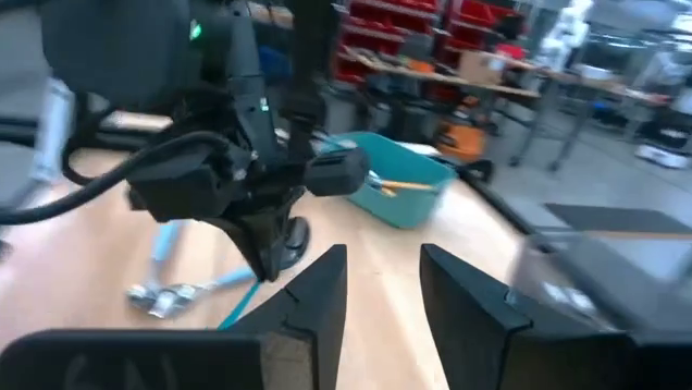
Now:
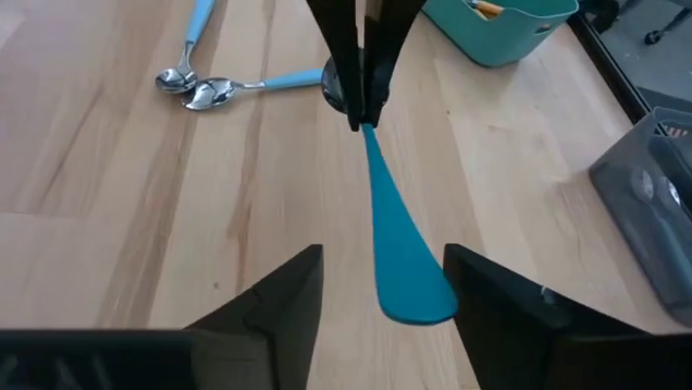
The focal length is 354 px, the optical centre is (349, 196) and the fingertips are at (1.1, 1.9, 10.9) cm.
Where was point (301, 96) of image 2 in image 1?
[243, 288]
